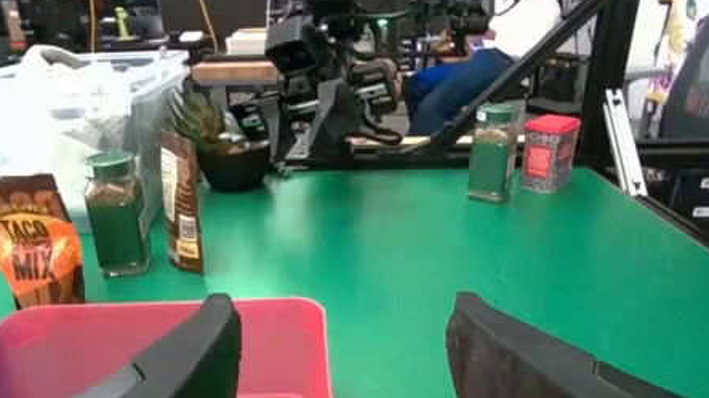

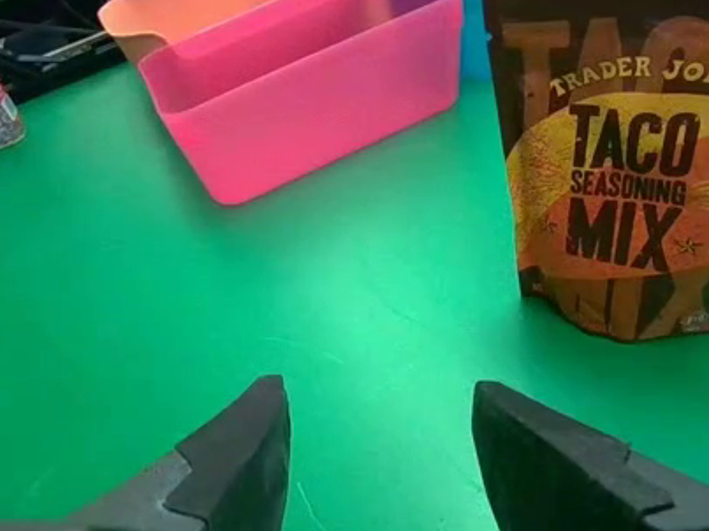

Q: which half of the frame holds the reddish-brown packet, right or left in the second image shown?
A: Right
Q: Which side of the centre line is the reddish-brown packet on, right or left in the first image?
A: Left
